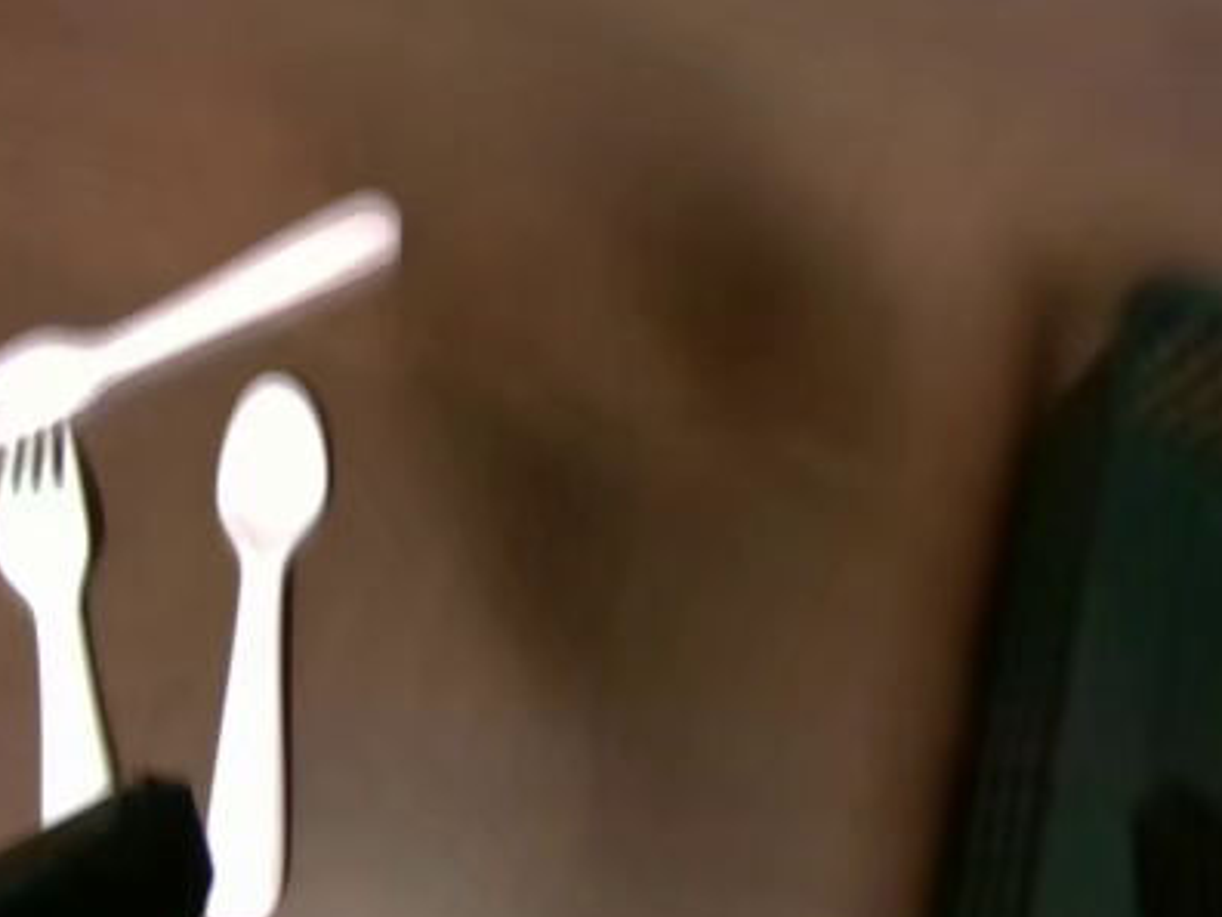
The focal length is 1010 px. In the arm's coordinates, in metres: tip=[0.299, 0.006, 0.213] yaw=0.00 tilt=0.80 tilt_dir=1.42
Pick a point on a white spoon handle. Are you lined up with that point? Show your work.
White spoon handle: pixel (251, 779)
Going straight down, the gripper lands at: (538, 826)
Offset right in the image ~ -0.086 m
Offset up in the image ~ 0.012 m
Image right, in the arm's axes = (cos(yaw), sin(yaw)) = (cos(0.00), sin(0.00)) = (1.000, 0.000)
Image up, in the arm's axes = (-sin(yaw), cos(yaw)) = (0.000, 1.000)
Move = offset right * image right + offset up * image up = -0.086 * (1.000, 0.000) + 0.012 * (0.000, 1.000) = (-0.086, 0.012) m
Goal = tip + move = (0.299, 0.006) + (-0.086, 0.012) = (0.213, 0.018) m
Distance to move = sqrt((-0.086)**2 + 0.012**2) = 0.087 m
Lined up (within 0.02 m)? 0.087 >= 0.02, so no
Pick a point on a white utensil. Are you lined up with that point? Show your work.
White utensil: pixel (276, 455)
Going straight down, the gripper lands at: (538, 826)
Offset right in the image ~ -0.090 m
Offset up in the image ~ 0.113 m
Image right, in the arm's axes = (cos(yaw), sin(yaw)) = (cos(0.00), sin(0.00)) = (1.000, 0.000)
Image up, in the arm's axes = (-sin(yaw), cos(yaw)) = (0.000, 1.000)
Move = offset right * image right + offset up * image up = -0.090 * (1.000, 0.000) + 0.113 * (0.000, 1.000) = (-0.090, 0.113) m
Goal = tip + move = (0.299, 0.006) + (-0.090, 0.113) = (0.209, 0.119) m
Distance to move = sqrt((-0.090)**2 + 0.113**2) = 0.144 m
Lined up (within 0.02 m)? 0.144 >= 0.02, so no
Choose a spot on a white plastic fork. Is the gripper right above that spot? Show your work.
White plastic fork: pixel (38, 501)
Going straight down, the gripper lands at: (538, 826)
Offset right in the image ~ -0.160 m
Offset up in the image ~ 0.093 m
Image right, in the arm's axes = (cos(yaw), sin(yaw)) = (cos(0.00), sin(0.00)) = (1.000, 0.000)
Image up, in the arm's axes = (-sin(yaw), cos(yaw)) = (0.000, 1.000)
Move = offset right * image right + offset up * image up = -0.160 * (1.000, 0.000) + 0.093 * (0.000, 1.000) = (-0.160, 0.093) m
Goal = tip + move = (0.299, 0.006) + (-0.160, 0.093) = (0.139, 0.099) m
Distance to move = sqrt((-0.160)**2 + 0.093**2) = 0.185 m
Lined up (within 0.02 m)? 0.185 >= 0.02, so no
